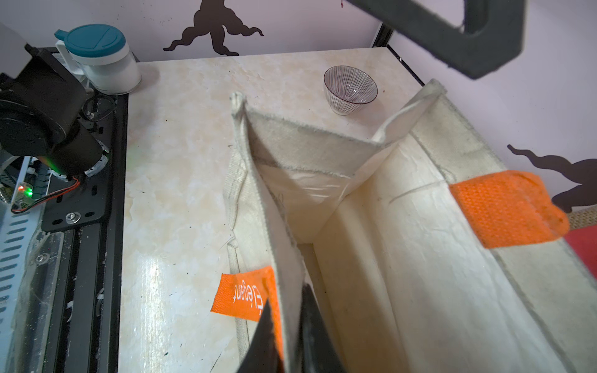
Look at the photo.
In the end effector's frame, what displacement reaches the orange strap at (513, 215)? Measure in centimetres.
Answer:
right 11.8 cm, up 2.2 cm, forward 3.0 cm
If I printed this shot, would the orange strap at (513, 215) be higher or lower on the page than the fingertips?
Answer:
higher
